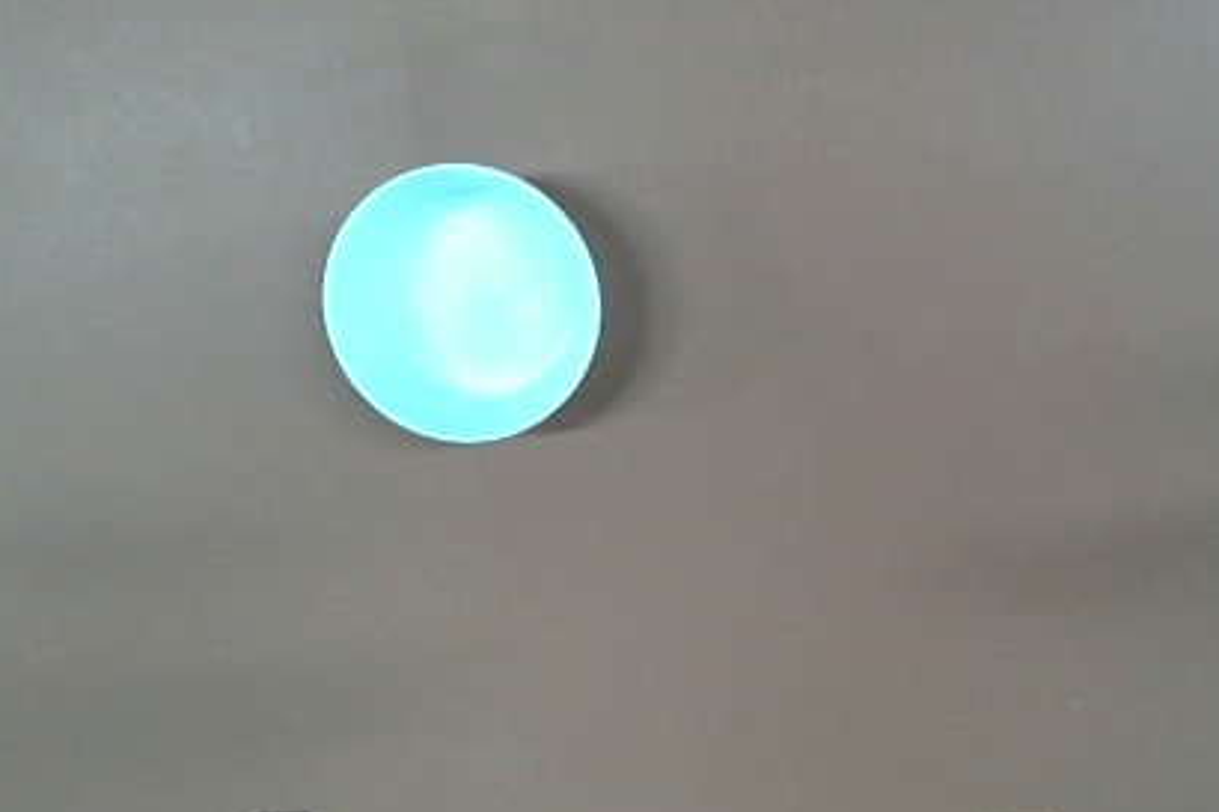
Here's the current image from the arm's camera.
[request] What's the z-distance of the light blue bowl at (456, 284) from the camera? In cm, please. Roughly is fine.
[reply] ~53 cm
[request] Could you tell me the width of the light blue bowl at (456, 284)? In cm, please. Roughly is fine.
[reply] ~12 cm
